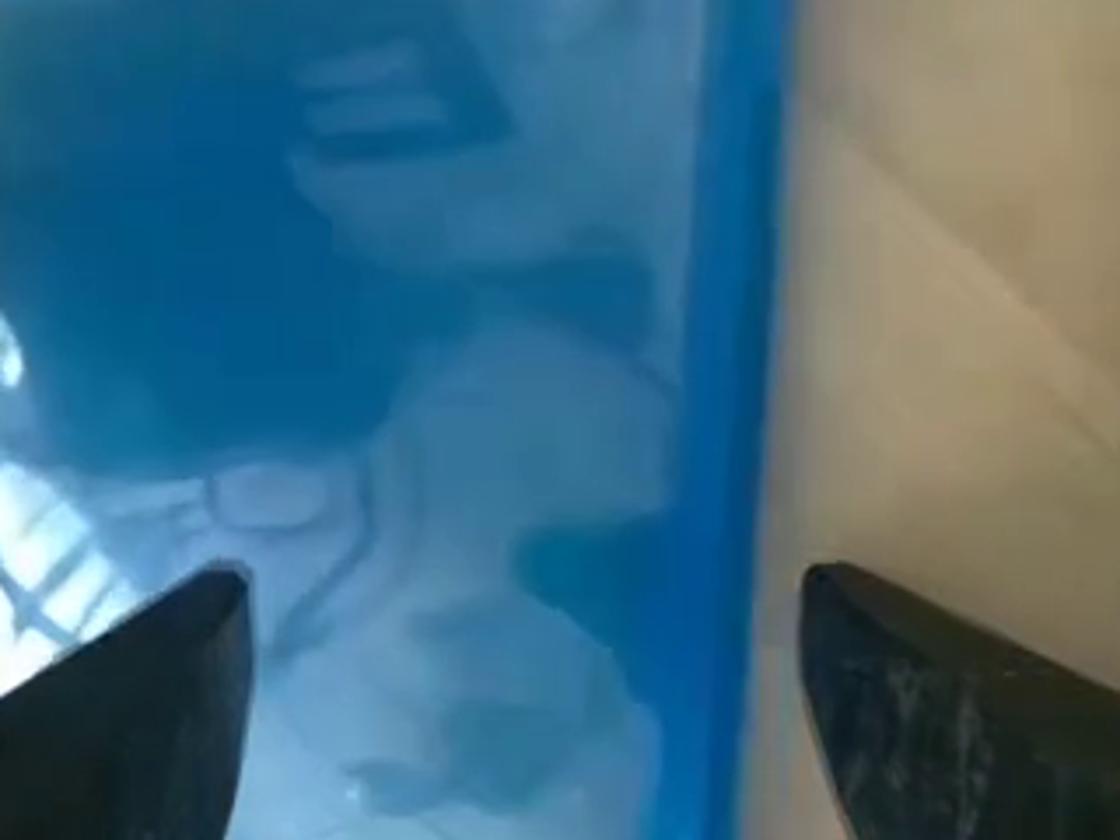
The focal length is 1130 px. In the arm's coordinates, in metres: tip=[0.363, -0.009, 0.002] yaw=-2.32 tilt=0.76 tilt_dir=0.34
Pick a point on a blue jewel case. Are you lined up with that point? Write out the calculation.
Blue jewel case: at (372, 407)
Where the gripper would land if it went straight down: (562, 620)
Offset right in the picture ≈ -0.023 m
Offset up in the picture ≈ 0.021 m
Picture right, in the arm's axes = (cos(yaw), sin(yaw)) = (cos(-2.32), sin(-2.32)) = (-0.681, -0.732)
Picture up, in the arm's axes = (-sin(yaw), cos(yaw)) = (0.732, -0.681)
Move = offset right × picture right + offset up × picture up = -0.023 × (-0.681, -0.732) + 0.021 × (0.732, -0.681) = (0.031, 0.003) m
Goal = tip + move = (0.363, -0.009) + (0.031, 0.003) = (0.394, -0.006) m
Length of the move = √(0.031² + 0.003²) = 0.031 m
Lined up (within 0.02 m)? 0.031 ≥ 0.02, so no
